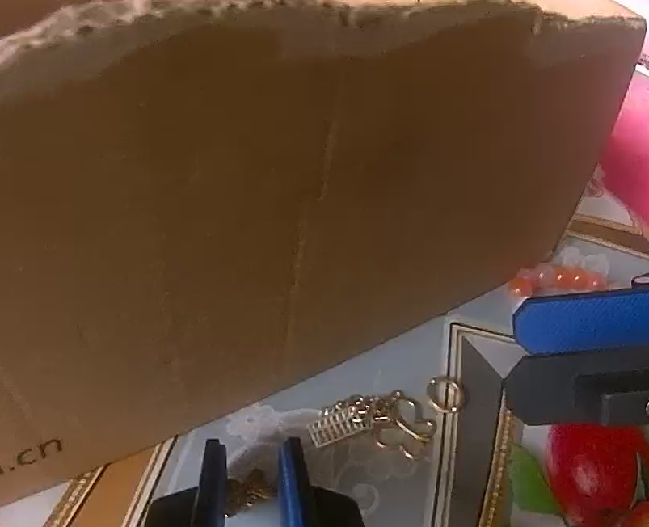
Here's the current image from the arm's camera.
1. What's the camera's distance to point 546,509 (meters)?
approximately 0.129 m
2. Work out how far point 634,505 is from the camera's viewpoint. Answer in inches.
approximately 5.2 in
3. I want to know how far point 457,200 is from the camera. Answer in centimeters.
approximately 13.3 cm
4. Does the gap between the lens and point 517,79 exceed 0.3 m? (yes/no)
no
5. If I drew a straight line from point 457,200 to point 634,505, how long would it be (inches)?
approximately 4.6 in
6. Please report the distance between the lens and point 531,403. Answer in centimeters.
approximately 11.2 cm
